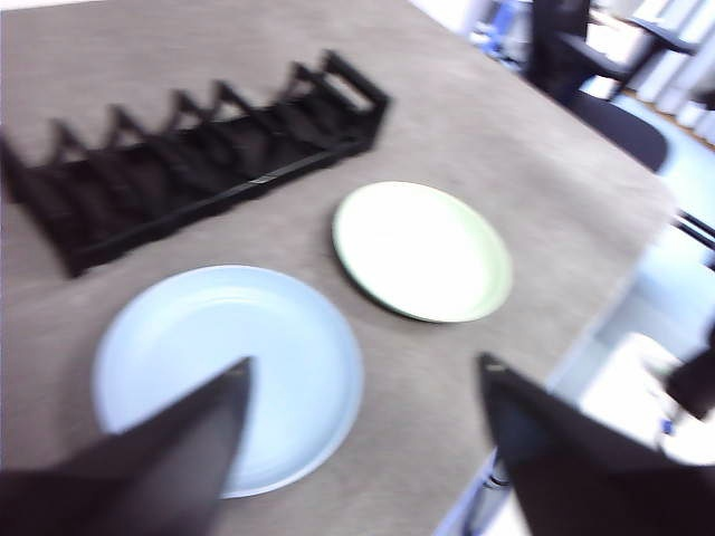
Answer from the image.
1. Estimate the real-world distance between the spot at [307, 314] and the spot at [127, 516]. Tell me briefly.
Around 15.2 inches, point to point.
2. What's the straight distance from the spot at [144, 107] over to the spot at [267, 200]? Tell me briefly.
Just about 7.4 inches.
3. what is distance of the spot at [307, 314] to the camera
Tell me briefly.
The spot at [307, 314] sits about 18.2 inches away.
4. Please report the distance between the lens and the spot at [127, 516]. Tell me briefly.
The camera is 3.0 inches from the spot at [127, 516].
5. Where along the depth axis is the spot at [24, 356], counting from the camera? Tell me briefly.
The camera is 15.0 inches from the spot at [24, 356].
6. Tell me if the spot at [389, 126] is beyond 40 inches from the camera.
No
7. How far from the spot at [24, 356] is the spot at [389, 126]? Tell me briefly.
20.5 inches
